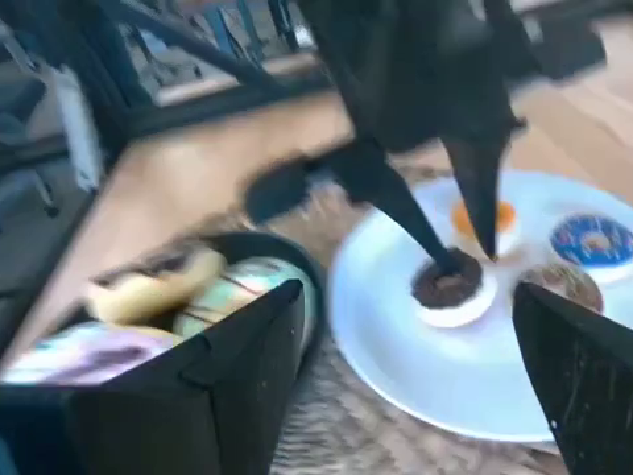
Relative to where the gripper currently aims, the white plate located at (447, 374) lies 2.8 centimeters to the right and 9.1 centimeters down.
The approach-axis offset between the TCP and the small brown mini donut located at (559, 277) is 12.2 centimeters.
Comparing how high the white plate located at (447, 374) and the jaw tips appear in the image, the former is lower.
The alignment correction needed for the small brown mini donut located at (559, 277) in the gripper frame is 9.4 centimeters to the right and 5.1 centimeters down.
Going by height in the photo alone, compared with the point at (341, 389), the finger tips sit higher.
